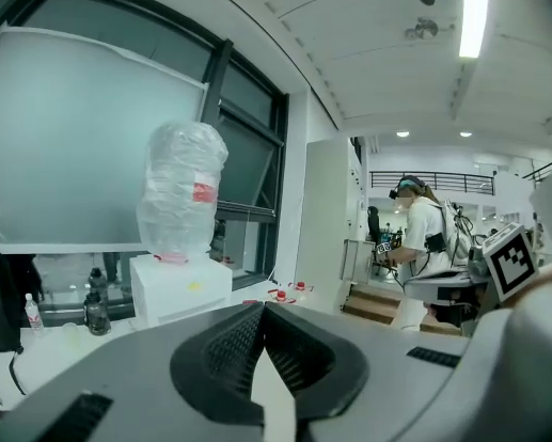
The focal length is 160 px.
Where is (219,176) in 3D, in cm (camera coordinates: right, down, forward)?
(-19.8, -15.8, 53.7)

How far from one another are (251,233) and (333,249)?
89.3 centimetres

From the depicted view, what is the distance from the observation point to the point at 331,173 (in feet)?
4.651

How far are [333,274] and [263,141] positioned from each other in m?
1.460

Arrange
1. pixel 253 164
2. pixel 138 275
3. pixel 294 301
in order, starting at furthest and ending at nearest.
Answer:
pixel 253 164 > pixel 294 301 > pixel 138 275

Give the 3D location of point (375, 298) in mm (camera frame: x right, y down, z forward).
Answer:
(1374, 1052, 1933)

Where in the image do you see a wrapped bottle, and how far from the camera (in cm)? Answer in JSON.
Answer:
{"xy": [183, 204], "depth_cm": 41.5}

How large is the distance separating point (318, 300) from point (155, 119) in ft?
6.256

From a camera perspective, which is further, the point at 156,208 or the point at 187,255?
the point at 187,255

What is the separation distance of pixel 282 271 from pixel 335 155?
1.250 meters

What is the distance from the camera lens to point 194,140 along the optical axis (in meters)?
0.415

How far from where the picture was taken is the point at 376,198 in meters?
6.678

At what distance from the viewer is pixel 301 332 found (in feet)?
0.233

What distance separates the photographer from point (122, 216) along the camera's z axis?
67.8 centimetres

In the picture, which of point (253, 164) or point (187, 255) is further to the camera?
point (253, 164)

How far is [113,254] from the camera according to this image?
0.727 meters

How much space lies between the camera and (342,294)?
1.605 m

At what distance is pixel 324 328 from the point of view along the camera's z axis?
0.239 feet
